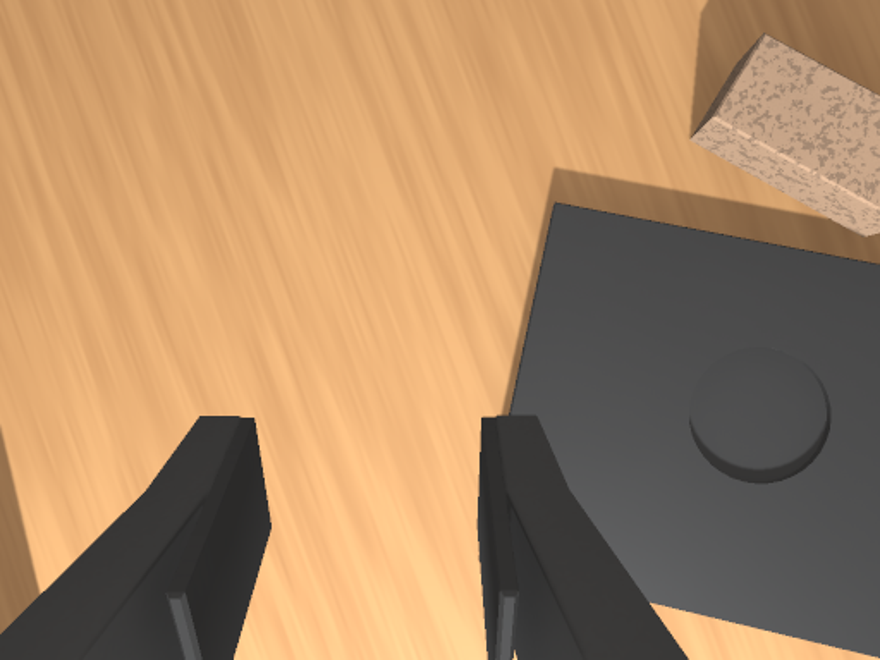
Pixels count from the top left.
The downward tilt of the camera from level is 85 deg.
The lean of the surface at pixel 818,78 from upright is 90 deg.
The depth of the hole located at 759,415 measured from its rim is 0.3 cm.
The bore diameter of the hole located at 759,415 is 5.0 cm.
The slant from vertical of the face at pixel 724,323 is 90 deg.
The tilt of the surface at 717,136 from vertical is 0 deg.
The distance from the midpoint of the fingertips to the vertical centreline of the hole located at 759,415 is 11.4 cm.
